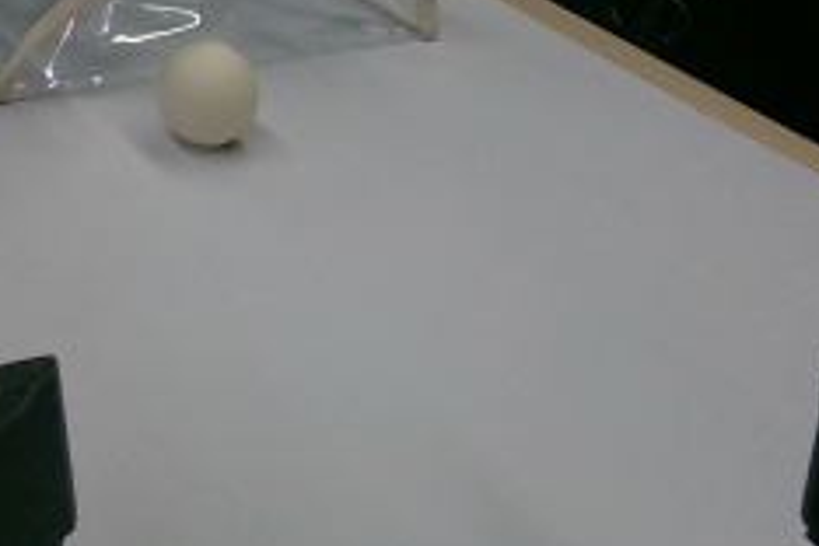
width (the white ball located at [208, 82]) (cm): 3.7
camera-to-white ball located at [208, 82] distance (cm): 28.7
